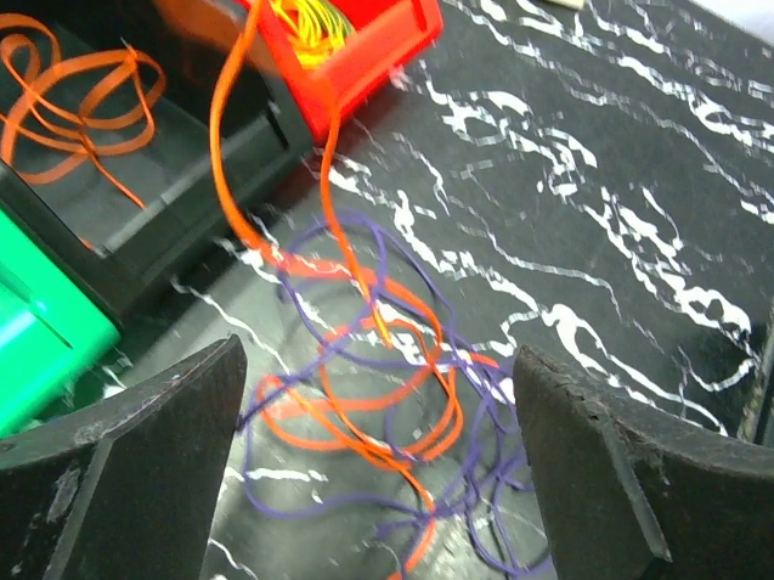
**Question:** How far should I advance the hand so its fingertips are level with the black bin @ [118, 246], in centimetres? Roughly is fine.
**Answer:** 5 cm

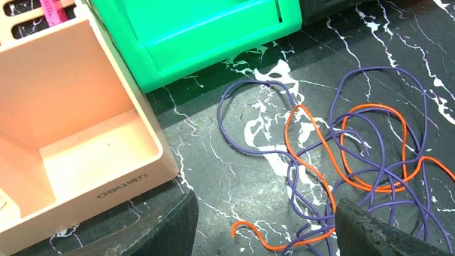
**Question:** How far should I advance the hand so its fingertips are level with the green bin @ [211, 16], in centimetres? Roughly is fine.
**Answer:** 12 cm

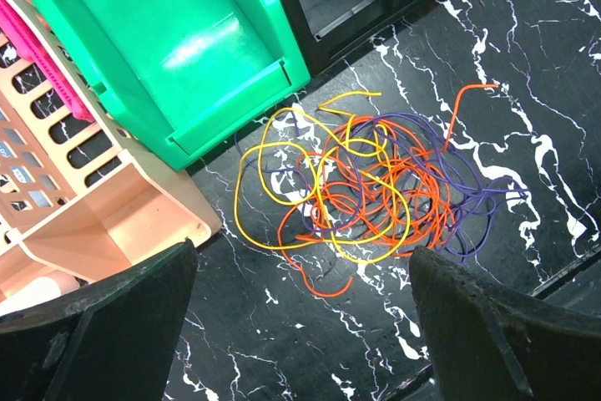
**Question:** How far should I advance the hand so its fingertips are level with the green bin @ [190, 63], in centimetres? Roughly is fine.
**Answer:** 19 cm

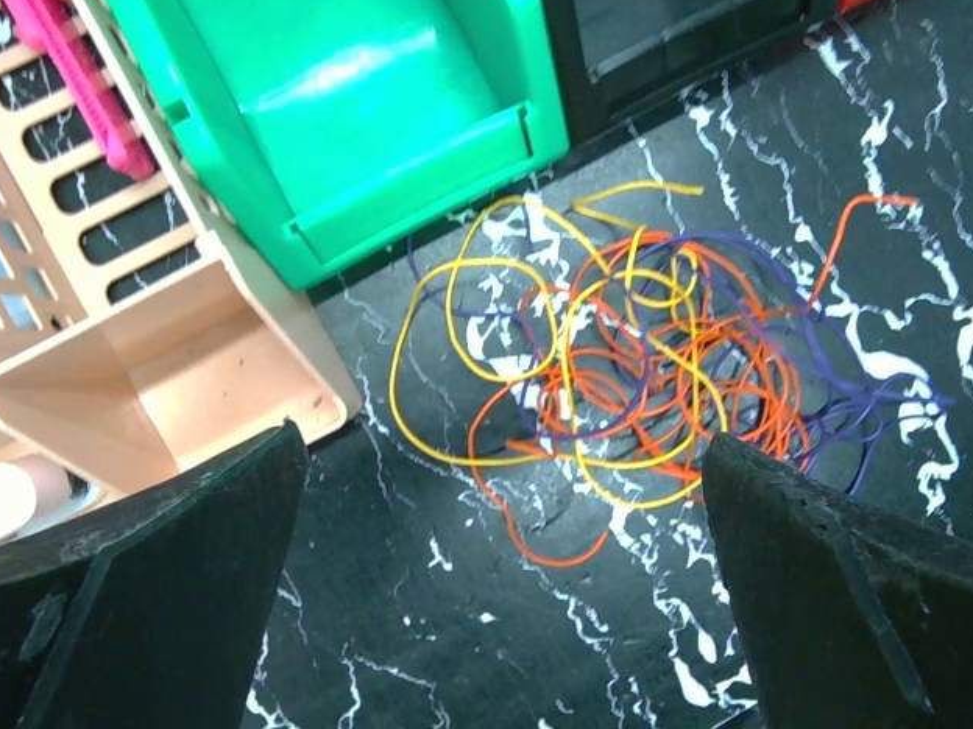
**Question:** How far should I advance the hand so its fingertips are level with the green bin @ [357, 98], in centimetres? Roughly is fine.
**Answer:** 18 cm

